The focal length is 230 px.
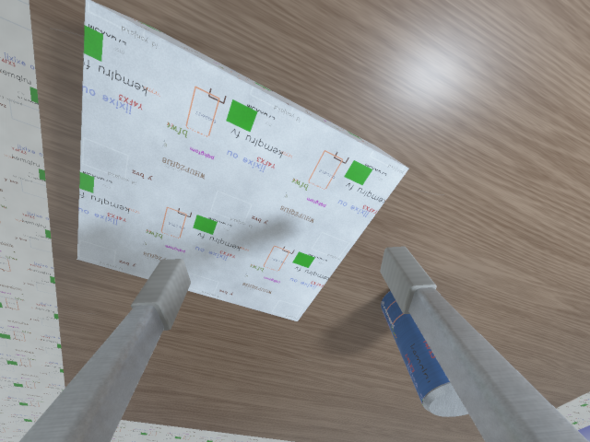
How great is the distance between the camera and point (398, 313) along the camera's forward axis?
279mm

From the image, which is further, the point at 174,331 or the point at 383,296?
the point at 174,331

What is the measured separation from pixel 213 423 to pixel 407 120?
2.139 feet

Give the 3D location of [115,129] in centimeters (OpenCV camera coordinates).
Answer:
(-10.7, -5.5, 14.0)

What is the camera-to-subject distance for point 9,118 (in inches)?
36.47

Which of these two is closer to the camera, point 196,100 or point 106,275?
point 196,100

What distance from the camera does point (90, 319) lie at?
32.3 centimetres

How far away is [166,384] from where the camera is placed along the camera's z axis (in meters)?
0.41

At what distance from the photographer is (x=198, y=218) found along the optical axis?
0.565ft

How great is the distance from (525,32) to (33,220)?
1764 mm

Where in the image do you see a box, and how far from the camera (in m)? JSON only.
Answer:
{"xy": [214, 172], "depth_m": 0.155}

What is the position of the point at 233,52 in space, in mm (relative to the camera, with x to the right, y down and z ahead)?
(-47, -128, 178)

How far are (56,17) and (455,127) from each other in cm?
32.1

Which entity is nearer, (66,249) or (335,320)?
(66,249)

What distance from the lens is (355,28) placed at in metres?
0.17

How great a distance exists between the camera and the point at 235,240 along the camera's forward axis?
0.18 m

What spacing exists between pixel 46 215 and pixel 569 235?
1765 millimetres

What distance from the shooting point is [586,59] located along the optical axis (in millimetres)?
188
